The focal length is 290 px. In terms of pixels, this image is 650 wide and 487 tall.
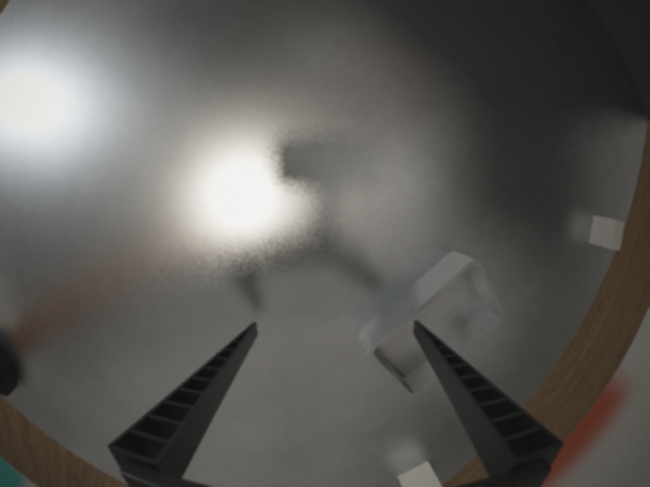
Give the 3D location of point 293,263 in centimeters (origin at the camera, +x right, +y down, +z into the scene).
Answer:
(-2.1, 1.3, 18.7)

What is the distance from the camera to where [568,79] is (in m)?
0.19

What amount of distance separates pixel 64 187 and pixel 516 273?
386 millimetres

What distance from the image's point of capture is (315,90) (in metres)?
0.17

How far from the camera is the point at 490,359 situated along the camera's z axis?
0.24 m

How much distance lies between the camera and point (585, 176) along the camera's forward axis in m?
0.22

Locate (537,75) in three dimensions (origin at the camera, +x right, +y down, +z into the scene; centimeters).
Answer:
(20.3, -16.1, 18.5)

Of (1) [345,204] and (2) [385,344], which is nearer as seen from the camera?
(1) [345,204]

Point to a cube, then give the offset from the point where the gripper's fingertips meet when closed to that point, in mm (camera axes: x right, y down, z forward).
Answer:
(419, 477), offset (109, 231, 79)

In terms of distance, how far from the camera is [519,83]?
0.18 meters

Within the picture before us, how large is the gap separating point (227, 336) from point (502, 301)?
0.24 metres

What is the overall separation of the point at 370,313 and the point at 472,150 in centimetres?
14.8

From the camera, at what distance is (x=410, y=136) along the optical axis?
0.18 metres

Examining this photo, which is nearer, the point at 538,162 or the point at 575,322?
the point at 538,162

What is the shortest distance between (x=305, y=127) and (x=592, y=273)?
0.38 meters

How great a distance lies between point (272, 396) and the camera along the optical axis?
208 mm

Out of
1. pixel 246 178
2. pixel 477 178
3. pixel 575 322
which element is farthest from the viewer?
pixel 575 322

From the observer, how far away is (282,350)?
20.0 centimetres
